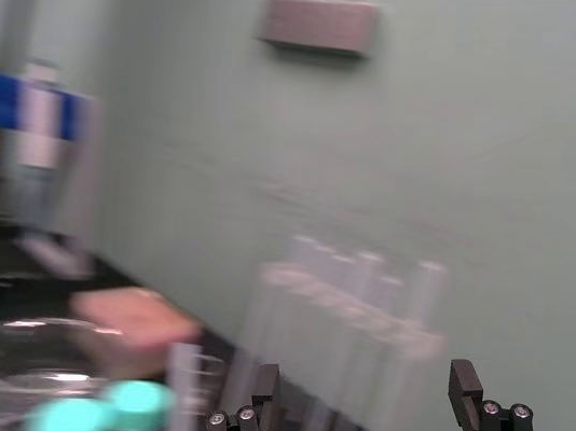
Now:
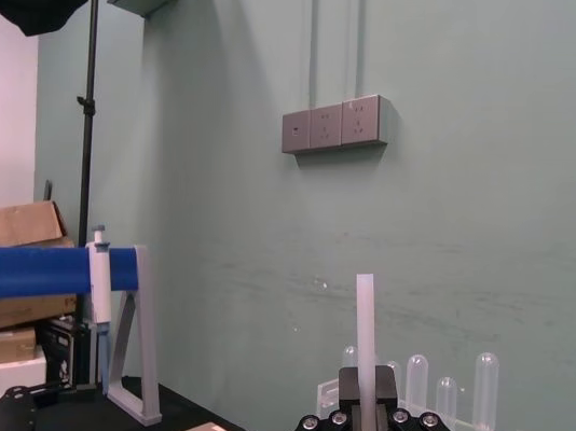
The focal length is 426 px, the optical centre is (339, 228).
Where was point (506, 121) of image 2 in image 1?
[489, 67]
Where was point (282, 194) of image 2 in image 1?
[247, 83]
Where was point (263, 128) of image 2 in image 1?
[241, 6]
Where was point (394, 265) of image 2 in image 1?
[345, 181]
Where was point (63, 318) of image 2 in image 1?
out of view
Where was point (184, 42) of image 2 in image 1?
out of view
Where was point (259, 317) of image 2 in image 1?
[198, 203]
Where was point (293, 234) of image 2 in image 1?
[251, 127]
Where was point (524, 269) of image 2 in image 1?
[464, 211]
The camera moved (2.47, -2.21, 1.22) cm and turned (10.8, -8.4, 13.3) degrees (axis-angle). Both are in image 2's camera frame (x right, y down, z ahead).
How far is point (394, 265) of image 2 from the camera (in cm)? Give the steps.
Same point in image 1: (345, 181)
Lens distortion: small
Without the rotation = (345, 181) rotated by (-10.8, 8.4, -13.3) degrees = (406, 253)
Parallax in x = 406 - 394 = 12 px
Pixels from centre = 406 - 339 = 67 px
Depth = (focal length * move right - pixels from centre * move ahead) / parallax = (426 * 2.47 - 67 * 1.22) / 12 = (1052.22 - 81.74) / 12 = 970.48 / 12 = 80.9 cm
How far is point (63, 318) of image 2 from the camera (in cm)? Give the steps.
Same point in image 1: out of view, so can't triangulate
Estimated depth ~ 171.4 cm
